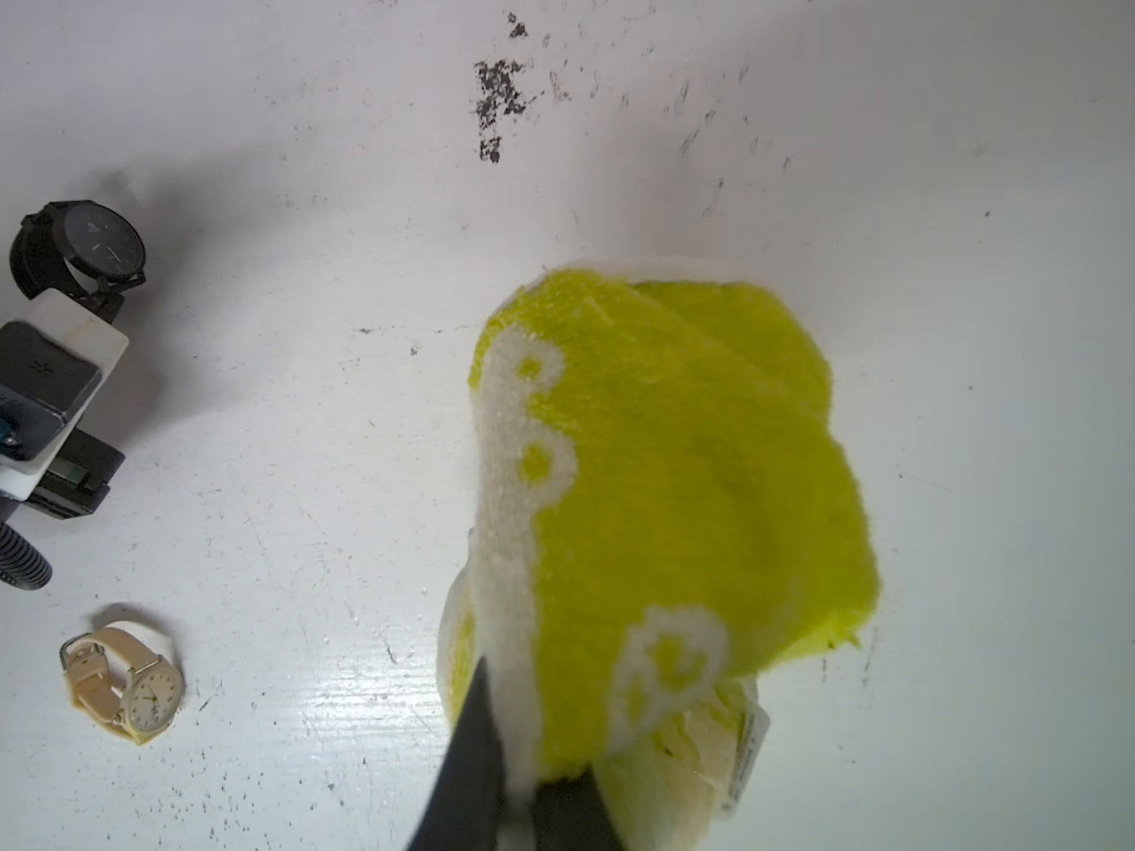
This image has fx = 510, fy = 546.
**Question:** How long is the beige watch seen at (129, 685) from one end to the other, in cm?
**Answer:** 7.8cm

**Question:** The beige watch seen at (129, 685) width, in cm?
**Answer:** 5.1cm

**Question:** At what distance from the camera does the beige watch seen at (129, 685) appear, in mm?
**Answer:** 274mm

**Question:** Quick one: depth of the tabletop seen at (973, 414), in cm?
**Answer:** 22.1cm

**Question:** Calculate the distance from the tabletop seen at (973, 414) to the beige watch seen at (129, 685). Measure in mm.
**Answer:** 432mm

